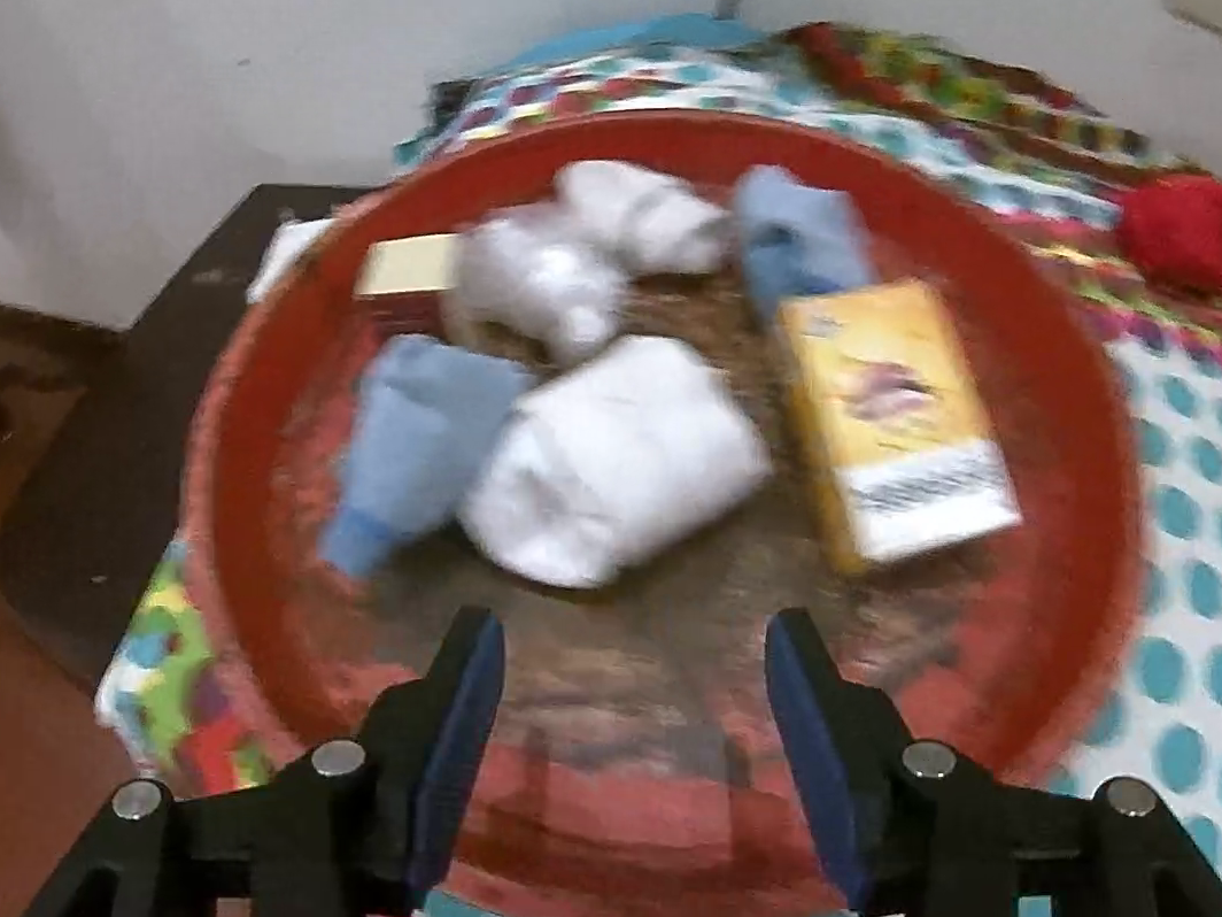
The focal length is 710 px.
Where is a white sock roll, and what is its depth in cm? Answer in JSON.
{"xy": [618, 467], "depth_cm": 18.8}
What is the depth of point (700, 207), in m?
0.274
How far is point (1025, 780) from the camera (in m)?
0.135
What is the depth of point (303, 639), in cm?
20.2
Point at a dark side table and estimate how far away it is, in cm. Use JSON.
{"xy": [106, 446], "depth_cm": 44.3}
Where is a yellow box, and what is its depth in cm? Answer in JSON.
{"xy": [896, 434], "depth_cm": 19.8}
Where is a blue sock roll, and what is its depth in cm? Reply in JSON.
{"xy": [416, 434], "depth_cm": 18.5}
